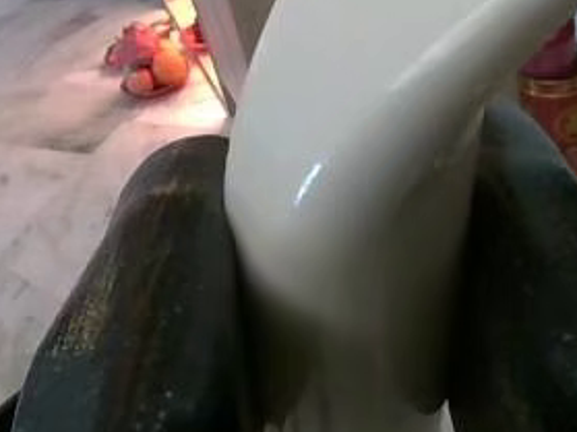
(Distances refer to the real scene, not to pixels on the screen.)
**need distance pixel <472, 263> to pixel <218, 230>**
Around 21 millimeters.

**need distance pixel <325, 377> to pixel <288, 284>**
Around 12 millimeters.

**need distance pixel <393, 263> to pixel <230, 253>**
Around 14 millimeters.

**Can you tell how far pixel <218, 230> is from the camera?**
Around 72 millimeters.

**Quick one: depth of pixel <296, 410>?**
Around 79 millimeters.

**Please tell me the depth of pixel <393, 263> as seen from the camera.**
Around 65 millimeters.

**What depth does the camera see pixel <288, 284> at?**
Around 67 millimeters.

